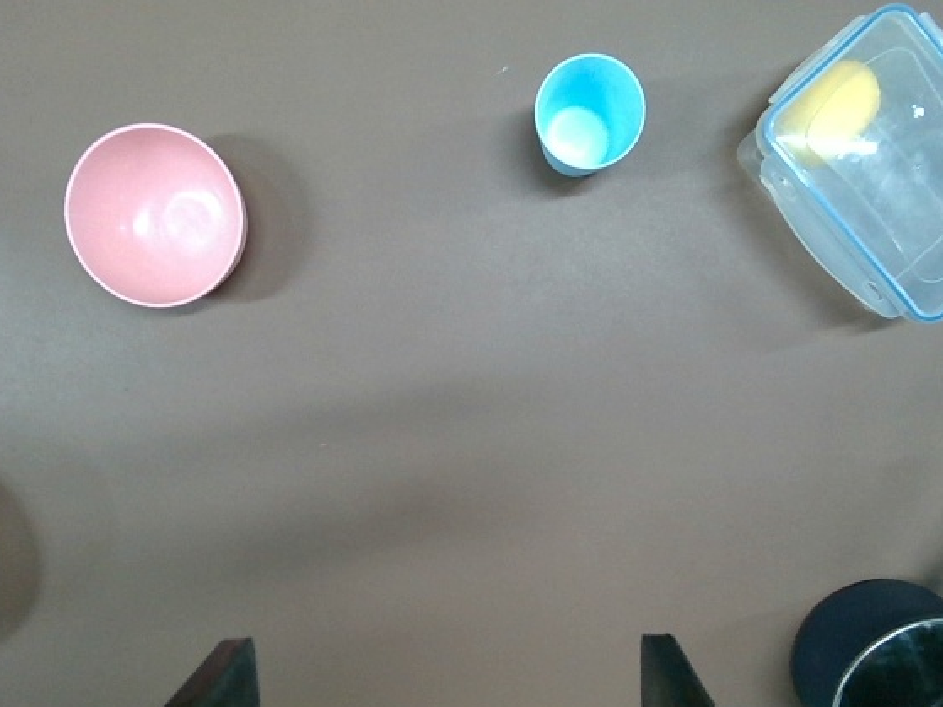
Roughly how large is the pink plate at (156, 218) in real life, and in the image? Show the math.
Actual size: about 13.6 cm
Edges: (112, 131), (195, 297)
Size in pixels = sqrt((195 - 112)^2 + (297 - 131)^2) = 186 px
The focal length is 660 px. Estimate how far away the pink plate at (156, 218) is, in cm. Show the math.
Depth = focal length * actual size / size in pixels = 660 * 13.6 / 186 = 48.3 cm
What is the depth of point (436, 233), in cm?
54.1
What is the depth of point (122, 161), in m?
0.508
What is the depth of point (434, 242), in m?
0.542
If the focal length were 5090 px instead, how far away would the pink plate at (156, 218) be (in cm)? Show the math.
Depth = focal length * actual size / size in pixels = 5090 * 13.6 / 186 = 372.2 cm
